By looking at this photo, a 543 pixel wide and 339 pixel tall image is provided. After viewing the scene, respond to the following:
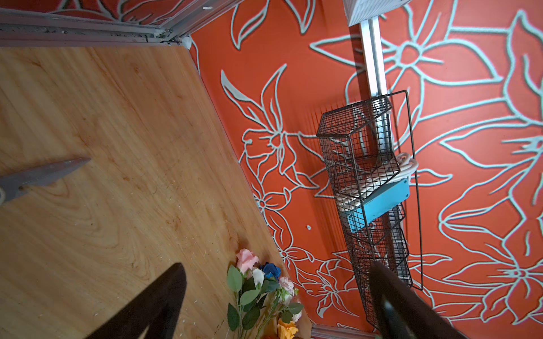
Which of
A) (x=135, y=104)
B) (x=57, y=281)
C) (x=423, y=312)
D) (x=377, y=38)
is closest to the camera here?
(x=423, y=312)

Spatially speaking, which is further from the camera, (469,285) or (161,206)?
(469,285)

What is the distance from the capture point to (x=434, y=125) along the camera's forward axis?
406mm

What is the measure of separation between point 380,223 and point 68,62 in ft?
2.33

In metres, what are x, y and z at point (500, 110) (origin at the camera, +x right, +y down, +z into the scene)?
(0.429, -0.095, 0.363)

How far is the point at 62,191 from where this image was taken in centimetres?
22.9

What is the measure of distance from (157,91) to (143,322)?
39.3cm

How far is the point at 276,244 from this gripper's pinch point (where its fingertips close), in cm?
67.7

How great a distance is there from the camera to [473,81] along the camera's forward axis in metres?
0.36

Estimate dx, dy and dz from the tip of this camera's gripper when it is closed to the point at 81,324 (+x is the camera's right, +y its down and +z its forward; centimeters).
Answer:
(-22.9, 12.7, 13.0)

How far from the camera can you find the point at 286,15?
15.56 inches

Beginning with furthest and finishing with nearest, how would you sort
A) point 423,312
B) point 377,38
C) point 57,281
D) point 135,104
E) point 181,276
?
point 377,38 > point 135,104 > point 57,281 > point 181,276 > point 423,312

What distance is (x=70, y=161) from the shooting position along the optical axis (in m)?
0.24

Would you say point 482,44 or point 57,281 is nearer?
point 57,281

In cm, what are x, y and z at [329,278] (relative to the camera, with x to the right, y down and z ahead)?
(20.5, 41.9, 73.6)

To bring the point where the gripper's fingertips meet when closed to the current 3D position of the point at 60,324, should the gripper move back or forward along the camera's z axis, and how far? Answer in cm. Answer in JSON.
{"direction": "forward", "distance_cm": 11.7}

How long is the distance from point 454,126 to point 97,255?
2.130 feet

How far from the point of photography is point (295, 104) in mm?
474

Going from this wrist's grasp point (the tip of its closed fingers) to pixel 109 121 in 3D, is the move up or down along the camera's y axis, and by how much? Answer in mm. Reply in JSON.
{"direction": "up", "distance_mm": 109}

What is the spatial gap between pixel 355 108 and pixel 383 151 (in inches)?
4.39

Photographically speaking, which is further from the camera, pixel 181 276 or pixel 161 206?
pixel 161 206

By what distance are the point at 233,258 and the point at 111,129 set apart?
360mm

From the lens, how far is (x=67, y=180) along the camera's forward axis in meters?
0.23

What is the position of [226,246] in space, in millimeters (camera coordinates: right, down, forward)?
(-120, 189, 462)

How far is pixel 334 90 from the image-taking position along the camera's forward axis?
43.3cm

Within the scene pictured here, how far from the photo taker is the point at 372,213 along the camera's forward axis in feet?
1.33

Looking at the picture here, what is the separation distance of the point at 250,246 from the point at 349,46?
0.53 metres
